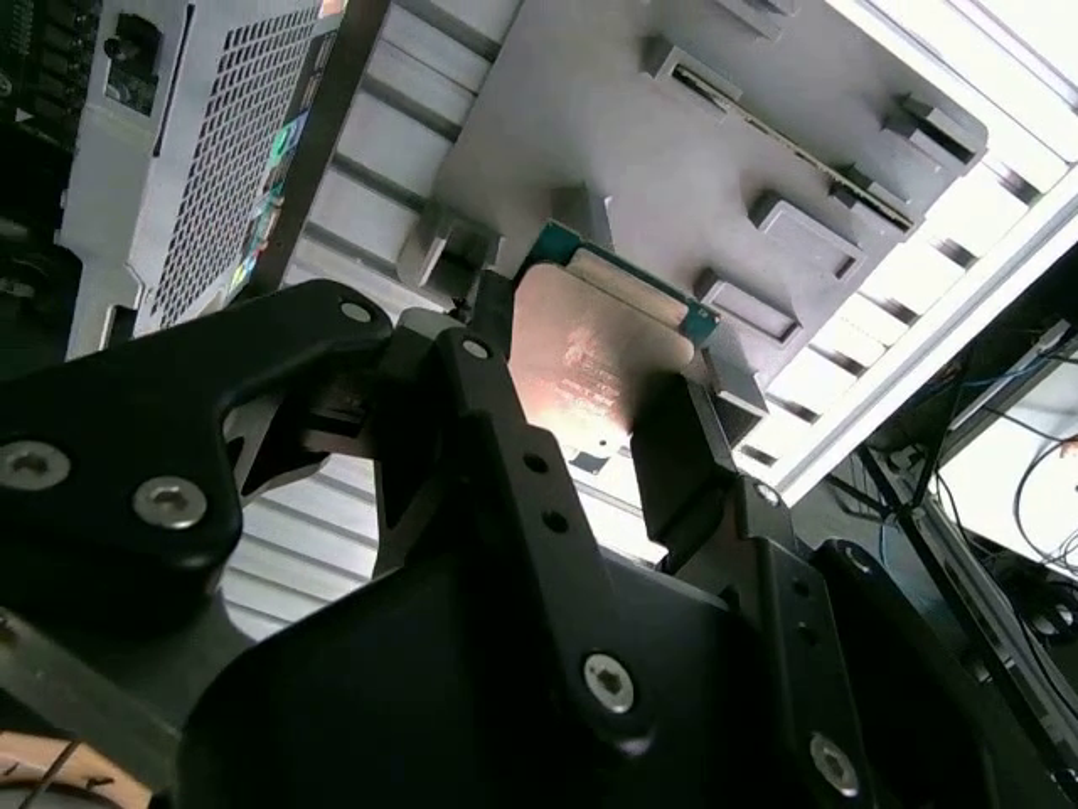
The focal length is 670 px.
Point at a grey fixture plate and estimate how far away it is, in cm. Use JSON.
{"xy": [570, 110], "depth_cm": 30.5}
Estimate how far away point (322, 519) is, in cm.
45.9
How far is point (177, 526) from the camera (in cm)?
6.1
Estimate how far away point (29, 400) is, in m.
0.065
